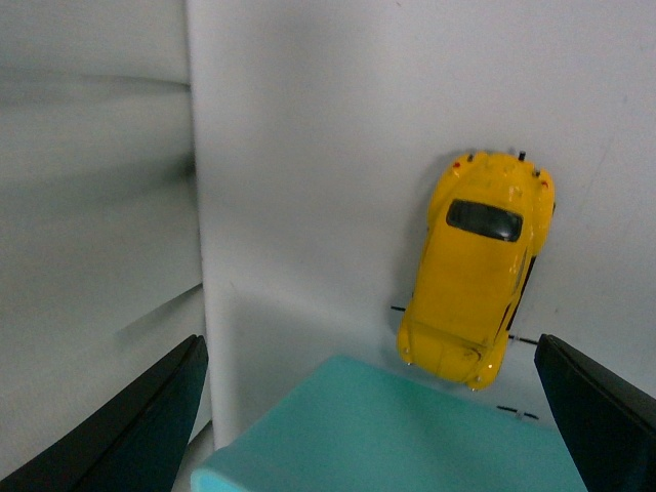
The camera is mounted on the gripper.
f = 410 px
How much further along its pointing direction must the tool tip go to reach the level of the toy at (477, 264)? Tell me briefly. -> The gripper's remaining advance to be level with the toy at (477, 264) is 53 mm.
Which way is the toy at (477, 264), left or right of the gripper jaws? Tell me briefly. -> In this image, the toy at (477, 264) sits on the gripper's right.
